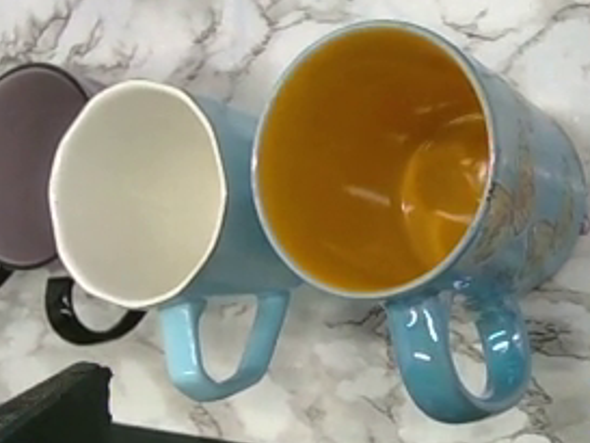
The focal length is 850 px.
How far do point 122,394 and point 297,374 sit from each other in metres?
0.110

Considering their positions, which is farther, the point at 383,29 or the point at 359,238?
the point at 359,238

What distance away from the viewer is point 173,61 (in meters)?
0.456

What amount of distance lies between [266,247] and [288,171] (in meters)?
0.038

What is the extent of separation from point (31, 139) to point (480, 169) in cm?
21.2

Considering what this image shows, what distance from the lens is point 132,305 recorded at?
0.307 m

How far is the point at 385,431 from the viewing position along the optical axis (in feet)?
1.227

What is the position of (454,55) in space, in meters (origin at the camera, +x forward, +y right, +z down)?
(0.248, 0.047, -0.048)

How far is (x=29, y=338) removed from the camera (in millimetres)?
498

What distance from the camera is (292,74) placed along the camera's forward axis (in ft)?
0.909

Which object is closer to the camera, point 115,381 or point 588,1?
point 588,1

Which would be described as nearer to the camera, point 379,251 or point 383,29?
point 383,29

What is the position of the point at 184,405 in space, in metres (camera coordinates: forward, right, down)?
(0.435, -0.055, 0.094)

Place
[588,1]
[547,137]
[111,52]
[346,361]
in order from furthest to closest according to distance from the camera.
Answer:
[111,52] > [346,361] > [588,1] > [547,137]

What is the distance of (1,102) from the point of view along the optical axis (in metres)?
0.397

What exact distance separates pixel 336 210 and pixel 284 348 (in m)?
0.124

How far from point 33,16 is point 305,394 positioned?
0.912 feet

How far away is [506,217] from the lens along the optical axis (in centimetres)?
25.2

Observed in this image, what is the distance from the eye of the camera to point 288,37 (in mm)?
419

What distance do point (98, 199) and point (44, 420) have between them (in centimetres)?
22.0

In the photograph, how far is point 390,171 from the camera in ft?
1.120

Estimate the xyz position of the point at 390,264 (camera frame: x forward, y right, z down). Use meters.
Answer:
(0.288, 0.033, 0.015)

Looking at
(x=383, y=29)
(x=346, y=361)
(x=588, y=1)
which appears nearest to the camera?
(x=383, y=29)
